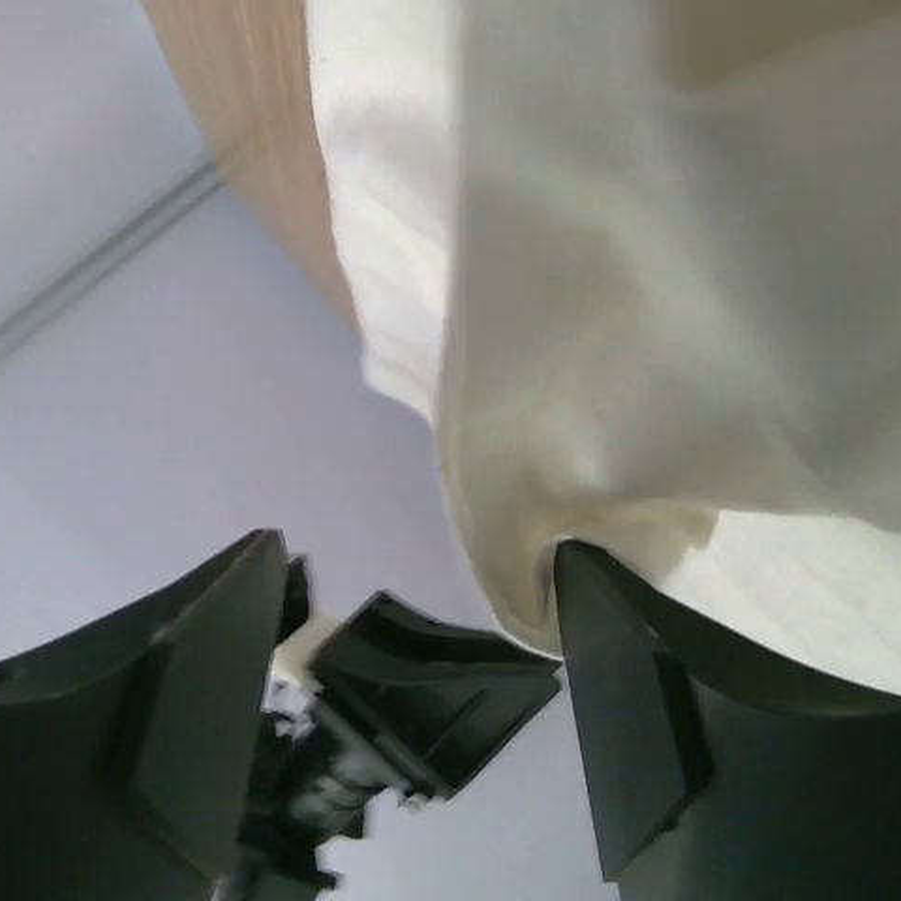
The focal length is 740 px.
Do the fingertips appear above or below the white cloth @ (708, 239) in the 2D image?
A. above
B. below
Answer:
B.
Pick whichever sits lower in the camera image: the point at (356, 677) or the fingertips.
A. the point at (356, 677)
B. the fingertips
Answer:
A.
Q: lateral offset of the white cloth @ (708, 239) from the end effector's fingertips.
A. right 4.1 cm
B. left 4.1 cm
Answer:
A.
